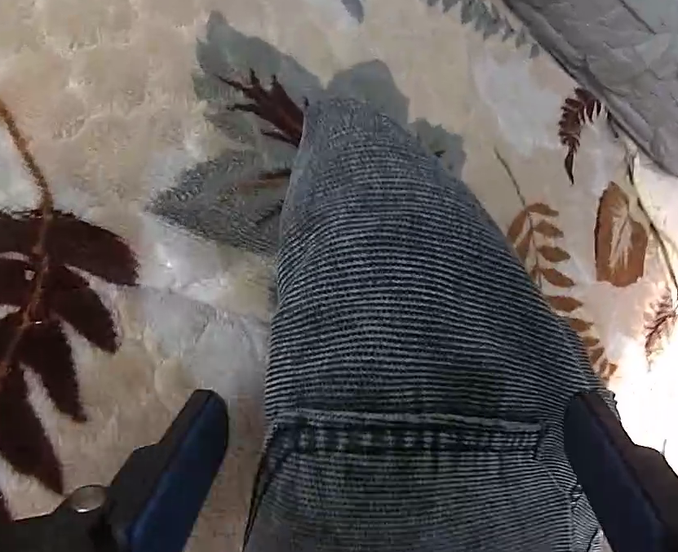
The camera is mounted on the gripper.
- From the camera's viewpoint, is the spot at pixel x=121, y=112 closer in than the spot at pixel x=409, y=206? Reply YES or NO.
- NO
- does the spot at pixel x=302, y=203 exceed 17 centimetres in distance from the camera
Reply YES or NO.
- NO
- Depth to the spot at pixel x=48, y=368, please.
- Its depth is about 10.9 centimetres.
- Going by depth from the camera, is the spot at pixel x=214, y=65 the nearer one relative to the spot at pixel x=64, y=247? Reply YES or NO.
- NO
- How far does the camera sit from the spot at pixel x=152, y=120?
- The camera is 14.3 centimetres from the spot at pixel x=152, y=120.
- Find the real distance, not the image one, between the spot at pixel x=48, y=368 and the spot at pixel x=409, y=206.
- My estimate is 9.7 centimetres.
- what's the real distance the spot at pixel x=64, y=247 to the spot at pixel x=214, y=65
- Best guess: 8.6 centimetres.
